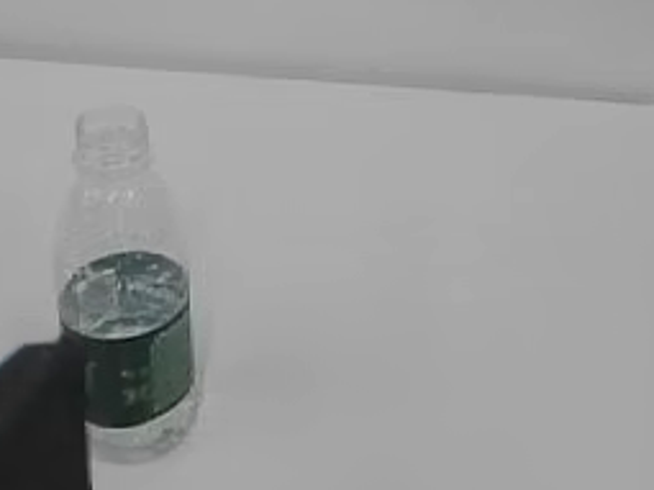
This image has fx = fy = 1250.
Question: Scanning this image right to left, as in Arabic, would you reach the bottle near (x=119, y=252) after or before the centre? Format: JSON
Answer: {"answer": "after"}

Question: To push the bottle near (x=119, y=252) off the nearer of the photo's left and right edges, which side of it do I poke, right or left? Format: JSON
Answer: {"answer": "right"}

